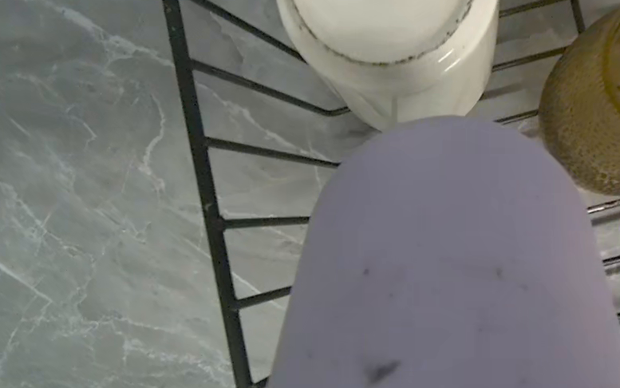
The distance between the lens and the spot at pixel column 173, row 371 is 313 millimetres.
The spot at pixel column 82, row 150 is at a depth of 341 millimetres.
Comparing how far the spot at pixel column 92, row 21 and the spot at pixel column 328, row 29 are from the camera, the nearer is the spot at pixel column 328, row 29.
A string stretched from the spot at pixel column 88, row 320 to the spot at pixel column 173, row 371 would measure 53 millimetres.
